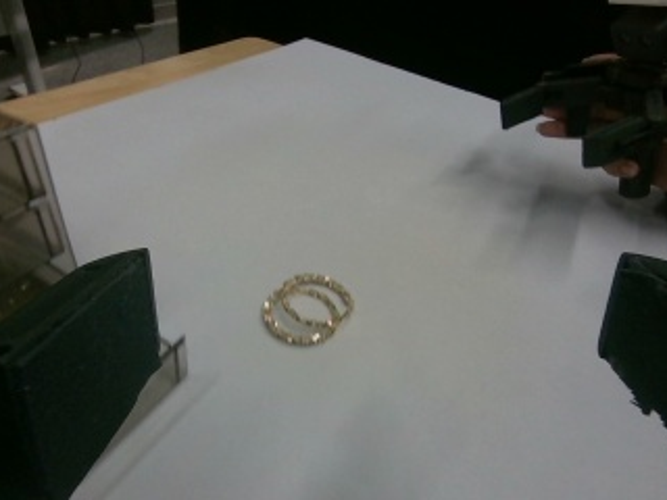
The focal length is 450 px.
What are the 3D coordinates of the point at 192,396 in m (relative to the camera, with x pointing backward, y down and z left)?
(-0.212, 0.069, 0.066)

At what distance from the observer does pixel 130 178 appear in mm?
339

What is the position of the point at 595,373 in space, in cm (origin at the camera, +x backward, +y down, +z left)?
(-25.7, 7.1, -15.0)

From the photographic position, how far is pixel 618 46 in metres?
0.34

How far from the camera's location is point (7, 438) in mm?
58

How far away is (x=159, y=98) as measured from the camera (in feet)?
1.47

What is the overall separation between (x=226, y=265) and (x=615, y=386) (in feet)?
0.78

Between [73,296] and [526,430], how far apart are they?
0.22 meters

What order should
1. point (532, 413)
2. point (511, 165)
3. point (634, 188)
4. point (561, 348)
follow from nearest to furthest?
point (532, 413)
point (561, 348)
point (634, 188)
point (511, 165)

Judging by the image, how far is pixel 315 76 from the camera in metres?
0.56

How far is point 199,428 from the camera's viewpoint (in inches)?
7.91

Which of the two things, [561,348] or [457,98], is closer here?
[561,348]

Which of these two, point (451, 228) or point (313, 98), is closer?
point (451, 228)

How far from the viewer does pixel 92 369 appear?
0.07 meters

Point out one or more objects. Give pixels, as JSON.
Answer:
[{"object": "rings", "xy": [307, 309]}]

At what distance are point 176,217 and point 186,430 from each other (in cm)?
15.7

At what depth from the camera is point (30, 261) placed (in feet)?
0.67

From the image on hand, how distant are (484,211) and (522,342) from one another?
0.449ft
